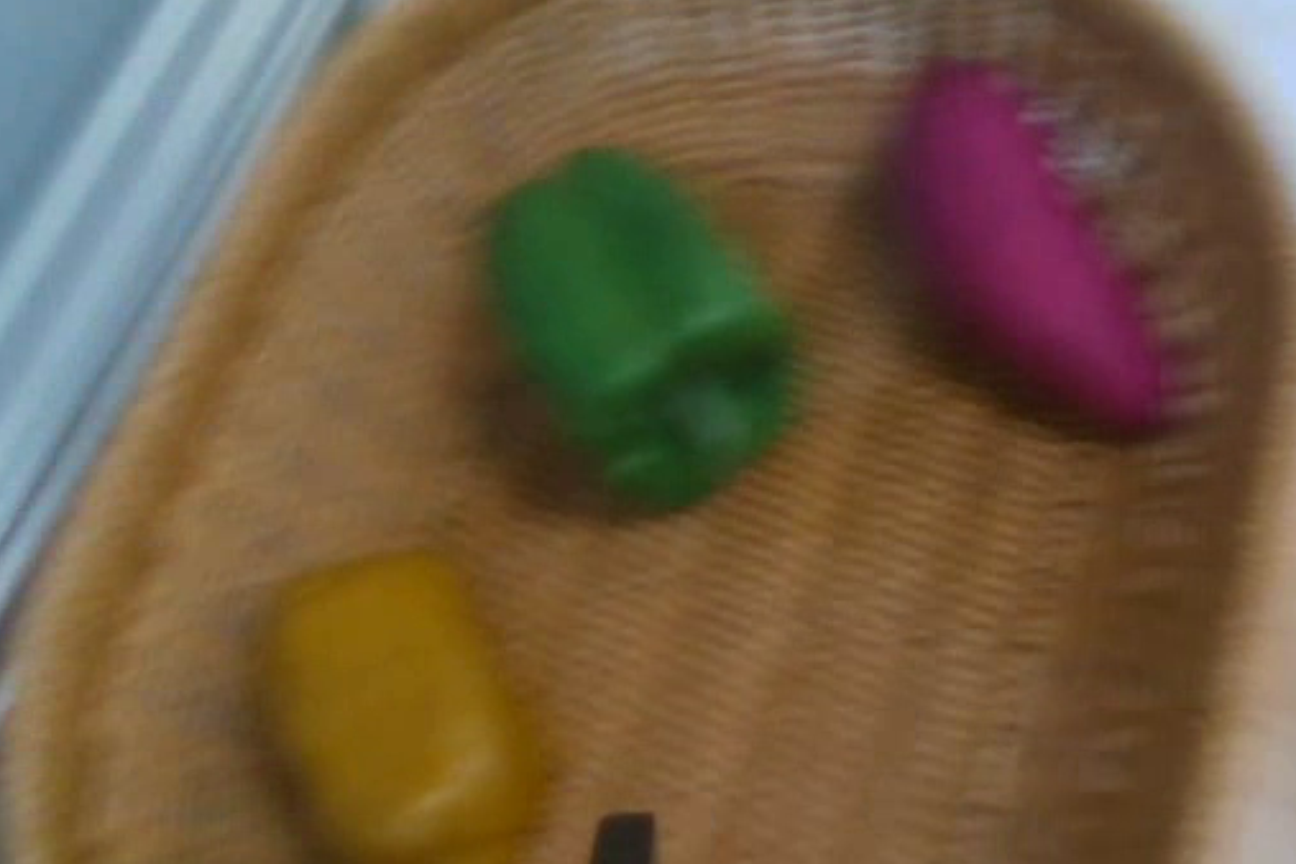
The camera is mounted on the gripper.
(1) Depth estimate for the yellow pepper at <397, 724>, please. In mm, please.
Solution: 355mm.
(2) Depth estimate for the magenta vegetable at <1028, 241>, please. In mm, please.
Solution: 387mm.
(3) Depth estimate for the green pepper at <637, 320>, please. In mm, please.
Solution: 365mm.
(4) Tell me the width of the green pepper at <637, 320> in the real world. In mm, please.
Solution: 59mm.
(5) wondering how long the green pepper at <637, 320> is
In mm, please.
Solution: 89mm.
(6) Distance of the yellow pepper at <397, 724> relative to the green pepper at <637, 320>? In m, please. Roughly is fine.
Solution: 0.11m.
